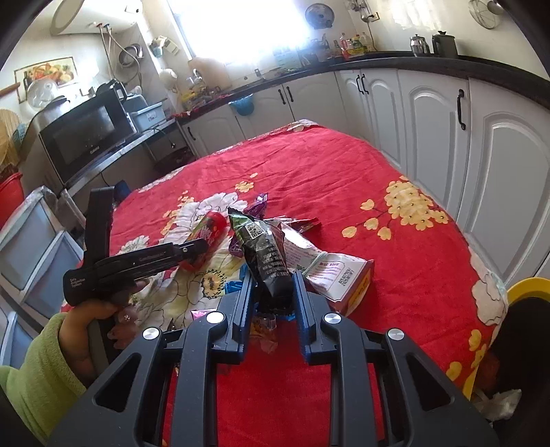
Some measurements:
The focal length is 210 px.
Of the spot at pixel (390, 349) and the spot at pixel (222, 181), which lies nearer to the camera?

the spot at pixel (390, 349)

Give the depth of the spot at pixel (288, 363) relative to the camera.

0.143 m

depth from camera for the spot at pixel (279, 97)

1.363 m

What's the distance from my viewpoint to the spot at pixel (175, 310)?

0.218 m

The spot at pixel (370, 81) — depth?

0.847 m

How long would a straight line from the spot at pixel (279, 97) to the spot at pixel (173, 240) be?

1.441 m

